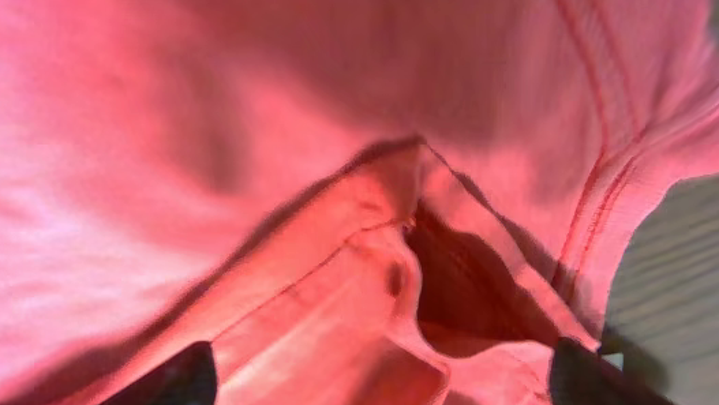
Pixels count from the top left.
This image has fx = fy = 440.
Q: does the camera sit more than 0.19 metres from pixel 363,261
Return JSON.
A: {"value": false}
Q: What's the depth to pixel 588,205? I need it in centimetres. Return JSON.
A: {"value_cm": 12.9}
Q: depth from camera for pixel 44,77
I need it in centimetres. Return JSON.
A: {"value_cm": 11.5}
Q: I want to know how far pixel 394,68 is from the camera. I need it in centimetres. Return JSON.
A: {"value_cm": 11.5}
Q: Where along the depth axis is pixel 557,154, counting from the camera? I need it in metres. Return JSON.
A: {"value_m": 0.124}
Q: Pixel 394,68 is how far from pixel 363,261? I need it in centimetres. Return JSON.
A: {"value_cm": 5.6}
